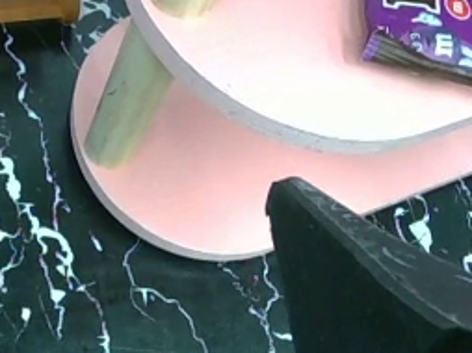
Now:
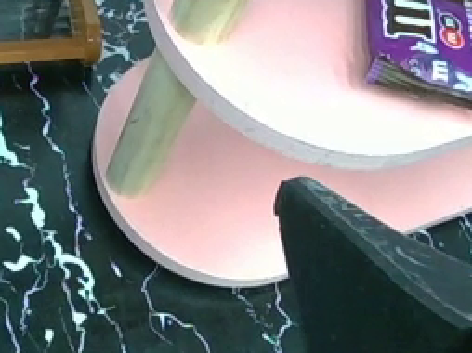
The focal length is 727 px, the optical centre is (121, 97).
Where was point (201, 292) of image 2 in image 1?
[185, 265]
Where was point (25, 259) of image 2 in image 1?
[0, 234]
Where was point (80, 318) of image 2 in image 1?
[59, 295]
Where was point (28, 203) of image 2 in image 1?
[3, 174]
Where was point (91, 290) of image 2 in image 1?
[70, 266]
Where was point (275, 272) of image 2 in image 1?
[263, 245]
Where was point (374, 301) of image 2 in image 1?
on the gripper
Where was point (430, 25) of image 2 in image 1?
out of view
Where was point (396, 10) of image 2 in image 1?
out of view
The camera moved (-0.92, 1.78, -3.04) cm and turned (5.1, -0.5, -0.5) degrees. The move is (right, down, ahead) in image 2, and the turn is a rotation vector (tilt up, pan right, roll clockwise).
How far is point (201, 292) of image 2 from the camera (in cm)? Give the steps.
Same point in image 1: (185, 265)
Lens distortion: small
Without the rotation = (185, 265) rotated by (-5.1, 0.5, 0.5) degrees = (191, 336)
Disparity in y = 336 − 292 = 44 px
Pixels from centre = 336 − 97 = 239 px
Depth = (focal length × move down − pixels from centre × move ahead) / disparity = (727 × 1.78 − 239 × (-3.04)) / 44 = (1294.06 − (-726.56)) / 44 = 2020.62 / 44 = 45.9 cm
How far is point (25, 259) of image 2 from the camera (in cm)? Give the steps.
Same point in image 1: (0, 234)
Lens distortion: small
Without the rotation = (0, 234) rotated by (-5.1, 0.5, 0.5) degrees = (3, 301)
Disparity in y = 301 − 259 = 42 px
Pixels from centre = 301 − 97 = 204 px
Depth = (focal length × move down − pixels from centre × move ahead) / disparity = (727 × 1.78 − 204 × (-3.04)) / 42 = (1294.06 − (-620.16)) / 42 = 1914.22 / 42 = 45.6 cm
